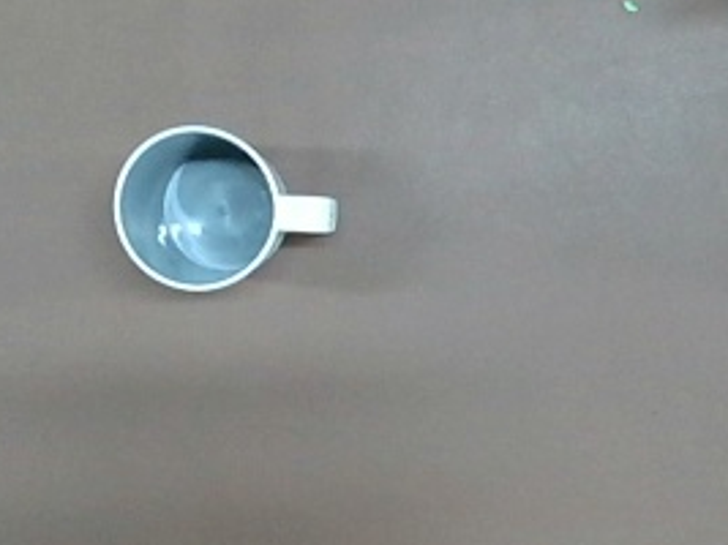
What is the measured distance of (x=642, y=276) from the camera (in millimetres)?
617

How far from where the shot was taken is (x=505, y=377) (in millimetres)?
625

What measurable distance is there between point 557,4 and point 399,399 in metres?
0.244

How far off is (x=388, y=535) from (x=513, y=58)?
29.1cm

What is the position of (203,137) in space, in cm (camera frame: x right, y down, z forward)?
(-8.5, -7.0, 57.3)

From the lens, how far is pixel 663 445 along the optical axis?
621mm

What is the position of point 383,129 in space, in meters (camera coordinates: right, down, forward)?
(0.011, -0.081, 0.622)

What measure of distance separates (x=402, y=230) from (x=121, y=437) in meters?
0.212

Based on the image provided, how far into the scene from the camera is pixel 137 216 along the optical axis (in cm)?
59.0

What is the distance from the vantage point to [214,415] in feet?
2.090

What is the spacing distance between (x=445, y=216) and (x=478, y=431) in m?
0.129

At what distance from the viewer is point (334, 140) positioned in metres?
0.624

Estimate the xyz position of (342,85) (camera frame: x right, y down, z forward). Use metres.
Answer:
(-0.012, -0.106, 0.622)

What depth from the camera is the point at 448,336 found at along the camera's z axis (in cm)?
62.6

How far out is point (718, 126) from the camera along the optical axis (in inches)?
24.03

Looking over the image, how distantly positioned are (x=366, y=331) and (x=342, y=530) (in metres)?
0.124

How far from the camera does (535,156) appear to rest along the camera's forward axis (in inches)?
24.31

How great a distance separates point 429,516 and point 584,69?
0.910ft
